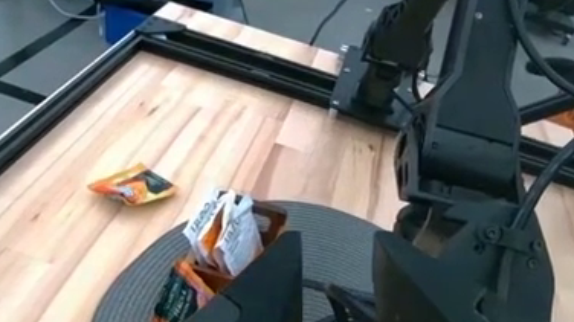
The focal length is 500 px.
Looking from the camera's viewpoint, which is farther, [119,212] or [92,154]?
[92,154]

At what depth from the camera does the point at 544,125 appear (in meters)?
0.83

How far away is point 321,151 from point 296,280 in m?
0.58

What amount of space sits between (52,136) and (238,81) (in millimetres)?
280

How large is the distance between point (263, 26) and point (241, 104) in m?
2.20

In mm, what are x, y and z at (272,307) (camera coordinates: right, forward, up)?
(-2, 70, -21)

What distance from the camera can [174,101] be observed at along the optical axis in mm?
679

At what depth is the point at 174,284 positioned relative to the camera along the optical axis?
15.01 inches

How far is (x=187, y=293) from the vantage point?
0.39 meters

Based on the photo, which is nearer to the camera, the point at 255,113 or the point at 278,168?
the point at 278,168

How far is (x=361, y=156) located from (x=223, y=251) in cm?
31.4

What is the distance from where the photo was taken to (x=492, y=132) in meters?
0.32

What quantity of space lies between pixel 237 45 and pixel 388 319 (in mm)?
741

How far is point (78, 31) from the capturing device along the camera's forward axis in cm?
237.3

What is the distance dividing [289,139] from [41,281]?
347mm

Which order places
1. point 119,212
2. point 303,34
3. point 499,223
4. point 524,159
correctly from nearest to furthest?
point 499,223, point 119,212, point 524,159, point 303,34

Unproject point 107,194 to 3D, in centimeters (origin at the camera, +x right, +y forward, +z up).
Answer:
(-18.7, 51.7, -3.5)

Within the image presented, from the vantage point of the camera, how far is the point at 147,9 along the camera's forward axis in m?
2.25

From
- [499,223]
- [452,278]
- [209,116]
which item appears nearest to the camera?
[452,278]

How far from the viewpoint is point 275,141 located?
657 millimetres

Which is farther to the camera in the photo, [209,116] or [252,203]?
[209,116]

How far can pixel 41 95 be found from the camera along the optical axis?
195.2cm

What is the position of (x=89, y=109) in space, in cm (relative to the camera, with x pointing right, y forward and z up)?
(-24.9, 62.7, 6.5)
